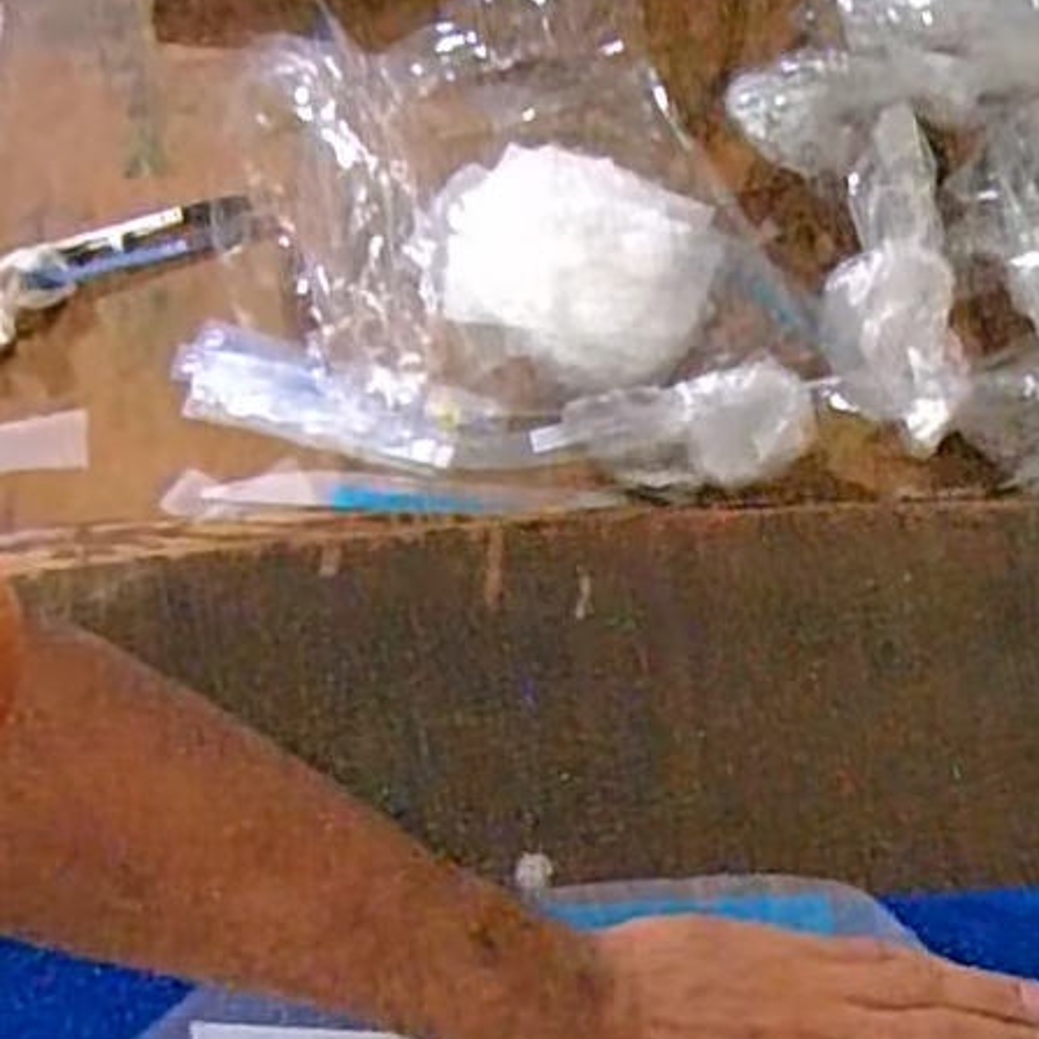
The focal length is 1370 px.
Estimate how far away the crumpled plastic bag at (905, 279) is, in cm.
60.9
